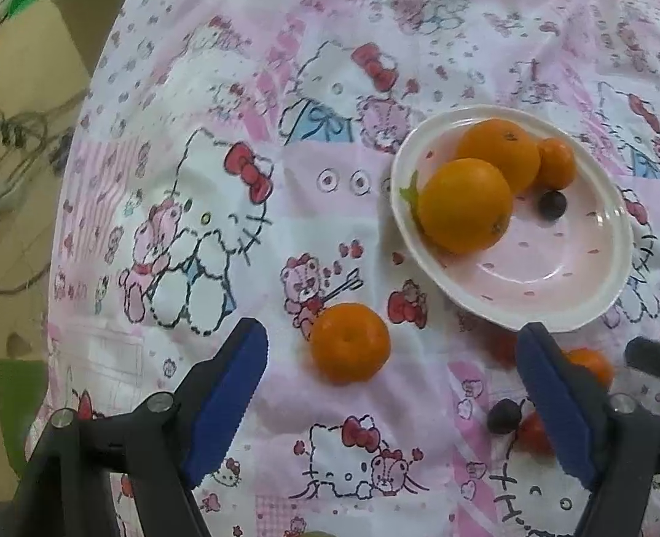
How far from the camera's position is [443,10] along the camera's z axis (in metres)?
0.344

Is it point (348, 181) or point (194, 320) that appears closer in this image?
point (194, 320)

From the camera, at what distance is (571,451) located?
0.213 ft

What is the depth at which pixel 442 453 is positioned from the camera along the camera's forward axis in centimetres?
20.3

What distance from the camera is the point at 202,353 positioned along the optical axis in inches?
8.05

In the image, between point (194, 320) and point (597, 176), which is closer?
point (194, 320)

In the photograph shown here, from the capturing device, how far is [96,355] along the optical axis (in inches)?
8.05

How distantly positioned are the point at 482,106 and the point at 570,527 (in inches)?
13.17

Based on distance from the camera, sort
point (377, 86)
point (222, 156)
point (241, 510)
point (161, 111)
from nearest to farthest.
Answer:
point (241, 510)
point (222, 156)
point (161, 111)
point (377, 86)

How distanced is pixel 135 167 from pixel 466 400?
0.289 metres

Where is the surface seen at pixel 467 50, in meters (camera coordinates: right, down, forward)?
(0.129, -0.211, 0.305)

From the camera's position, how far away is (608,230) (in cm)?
24.3

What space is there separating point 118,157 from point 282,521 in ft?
0.955

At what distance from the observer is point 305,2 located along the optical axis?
1.068ft

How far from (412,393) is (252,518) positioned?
122mm

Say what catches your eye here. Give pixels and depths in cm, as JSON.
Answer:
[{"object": "mandarin", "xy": [349, 341], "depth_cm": 19.8}, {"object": "dark grape", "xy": [552, 205], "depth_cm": 26.0}]

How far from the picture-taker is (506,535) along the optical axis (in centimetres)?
17.5

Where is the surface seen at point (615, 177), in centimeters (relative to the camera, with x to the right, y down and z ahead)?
(26.1, -7.9, 26.9)
